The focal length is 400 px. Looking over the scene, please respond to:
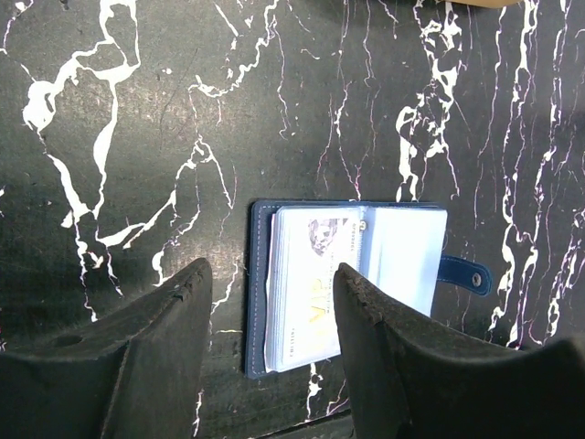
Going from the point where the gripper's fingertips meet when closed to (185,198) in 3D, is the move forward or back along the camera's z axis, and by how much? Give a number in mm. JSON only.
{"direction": "forward", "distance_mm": 49}

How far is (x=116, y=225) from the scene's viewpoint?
0.18m

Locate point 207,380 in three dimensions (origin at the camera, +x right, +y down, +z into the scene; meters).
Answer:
(-0.048, 0.091, 0.219)

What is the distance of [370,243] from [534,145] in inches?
8.73

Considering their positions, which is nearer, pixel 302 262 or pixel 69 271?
pixel 69 271

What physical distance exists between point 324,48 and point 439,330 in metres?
0.19

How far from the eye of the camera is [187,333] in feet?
0.36

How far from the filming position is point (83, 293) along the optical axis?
0.18 m

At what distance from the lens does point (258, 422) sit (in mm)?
241

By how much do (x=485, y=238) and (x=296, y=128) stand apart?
0.698ft

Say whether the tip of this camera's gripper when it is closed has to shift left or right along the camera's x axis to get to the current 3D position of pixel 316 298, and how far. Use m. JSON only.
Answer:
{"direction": "right", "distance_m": 0.022}

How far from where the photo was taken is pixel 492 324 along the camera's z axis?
0.37m

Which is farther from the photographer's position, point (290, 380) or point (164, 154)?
point (290, 380)

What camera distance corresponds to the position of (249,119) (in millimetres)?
212

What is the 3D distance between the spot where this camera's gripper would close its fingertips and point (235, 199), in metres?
0.07

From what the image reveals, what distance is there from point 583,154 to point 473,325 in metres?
0.23

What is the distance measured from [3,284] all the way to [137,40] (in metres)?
0.12

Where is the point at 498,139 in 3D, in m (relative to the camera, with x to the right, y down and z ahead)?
(0.172, -0.067, 0.336)

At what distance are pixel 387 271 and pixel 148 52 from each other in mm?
189

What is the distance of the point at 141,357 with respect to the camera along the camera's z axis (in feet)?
0.24

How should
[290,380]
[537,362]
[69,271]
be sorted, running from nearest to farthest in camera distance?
[537,362]
[69,271]
[290,380]

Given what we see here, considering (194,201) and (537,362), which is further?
(194,201)

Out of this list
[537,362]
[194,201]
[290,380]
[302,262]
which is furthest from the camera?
[290,380]

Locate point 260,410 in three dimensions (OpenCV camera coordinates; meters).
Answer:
(-0.020, 0.118, 0.241)

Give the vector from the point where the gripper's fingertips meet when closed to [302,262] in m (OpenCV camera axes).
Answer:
(0.014, 0.005, 0.077)

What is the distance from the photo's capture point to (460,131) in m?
0.31

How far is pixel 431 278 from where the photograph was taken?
0.921 ft
